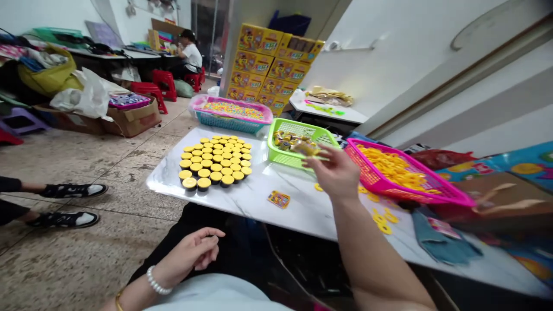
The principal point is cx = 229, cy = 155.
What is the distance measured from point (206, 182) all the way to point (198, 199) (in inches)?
2.43

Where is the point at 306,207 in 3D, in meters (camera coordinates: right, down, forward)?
(0.206, 0.184, 0.363)

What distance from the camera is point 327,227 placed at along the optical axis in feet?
1.096

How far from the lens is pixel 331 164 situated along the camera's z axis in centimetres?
29.1

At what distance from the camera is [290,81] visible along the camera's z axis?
62.7 centimetres

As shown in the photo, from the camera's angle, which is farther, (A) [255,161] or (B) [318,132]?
(B) [318,132]

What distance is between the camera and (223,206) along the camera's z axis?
12.96 inches

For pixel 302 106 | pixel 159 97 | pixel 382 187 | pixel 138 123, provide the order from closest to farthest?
pixel 382 187
pixel 302 106
pixel 138 123
pixel 159 97

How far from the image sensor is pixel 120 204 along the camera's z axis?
0.932 m

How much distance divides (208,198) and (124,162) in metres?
1.227

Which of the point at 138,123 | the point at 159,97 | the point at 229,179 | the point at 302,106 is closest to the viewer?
the point at 229,179

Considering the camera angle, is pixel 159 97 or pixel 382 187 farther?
pixel 159 97

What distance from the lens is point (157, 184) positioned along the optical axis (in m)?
0.343

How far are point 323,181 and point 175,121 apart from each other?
6.395ft

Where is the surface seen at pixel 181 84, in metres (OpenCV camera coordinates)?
(-0.889, -1.709, 2.464)

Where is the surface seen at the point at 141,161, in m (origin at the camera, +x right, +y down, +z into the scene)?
(-0.816, 0.071, 1.231)

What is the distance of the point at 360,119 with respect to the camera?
1.297m

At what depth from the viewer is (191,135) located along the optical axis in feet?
1.764

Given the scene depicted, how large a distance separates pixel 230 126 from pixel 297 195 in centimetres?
43.1

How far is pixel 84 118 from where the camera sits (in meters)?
1.208

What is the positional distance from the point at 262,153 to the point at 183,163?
0.950 feet

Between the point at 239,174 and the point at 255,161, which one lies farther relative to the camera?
the point at 255,161

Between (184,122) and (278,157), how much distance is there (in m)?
1.620
